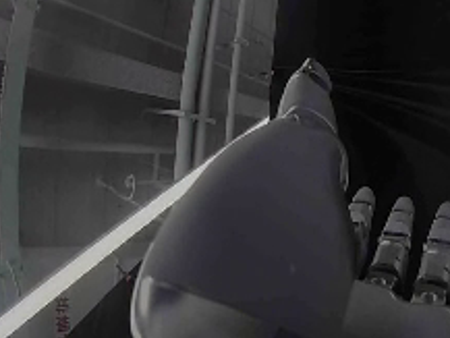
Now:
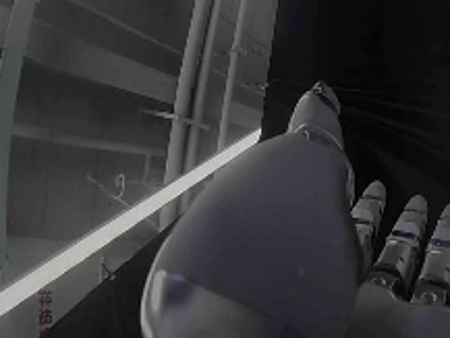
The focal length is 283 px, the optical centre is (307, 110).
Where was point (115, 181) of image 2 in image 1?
[125, 182]
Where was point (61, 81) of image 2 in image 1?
[65, 88]
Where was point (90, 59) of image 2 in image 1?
[93, 63]
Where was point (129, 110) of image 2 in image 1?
[135, 111]
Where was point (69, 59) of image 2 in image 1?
[72, 65]
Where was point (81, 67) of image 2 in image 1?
[85, 72]
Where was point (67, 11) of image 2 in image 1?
[67, 17]
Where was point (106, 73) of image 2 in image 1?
[110, 76]
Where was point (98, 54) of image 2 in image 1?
[101, 58]
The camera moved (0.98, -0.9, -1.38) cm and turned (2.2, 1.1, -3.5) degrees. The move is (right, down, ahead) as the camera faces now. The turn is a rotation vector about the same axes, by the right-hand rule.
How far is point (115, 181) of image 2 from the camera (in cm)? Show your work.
Same point in image 1: (125, 182)
Lens distortion: too large to triangulate
Estimated depth ≈ 236.2 cm
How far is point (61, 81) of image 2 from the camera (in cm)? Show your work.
Same point in image 1: (65, 88)
Lens distortion: too large to triangulate
Estimated depth ≈ 180.8 cm
